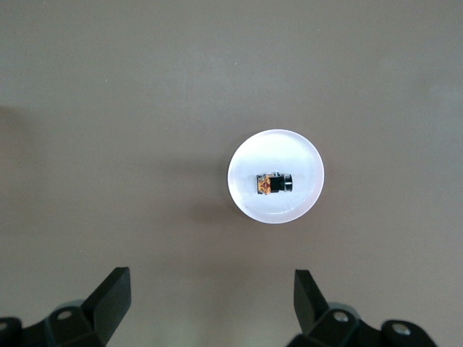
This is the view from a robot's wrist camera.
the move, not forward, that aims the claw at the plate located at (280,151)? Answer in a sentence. Move 4.1 inches to the right and 2.4 inches up to align with the plate.
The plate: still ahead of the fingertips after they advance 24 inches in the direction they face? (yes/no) No.
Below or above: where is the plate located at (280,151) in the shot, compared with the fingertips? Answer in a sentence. The plate located at (280,151) appears above the fingertips in the shot.
